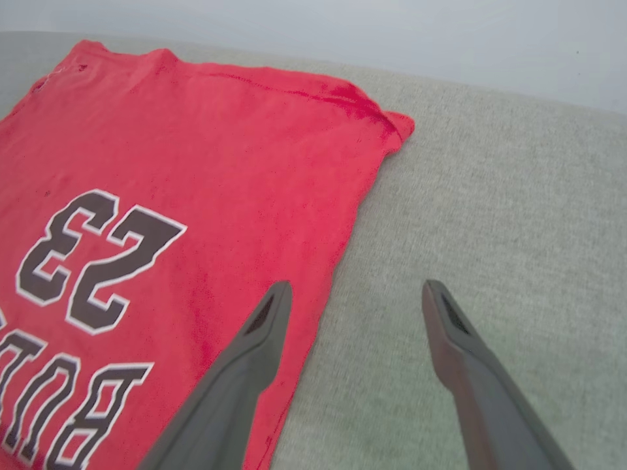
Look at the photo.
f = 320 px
the garment seen at [191, 151] range from camera = 25 centimeters.
the spot at [449, 351] range from camera = 8 centimeters.
the spot at [405, 261] range from camera = 19 centimeters.
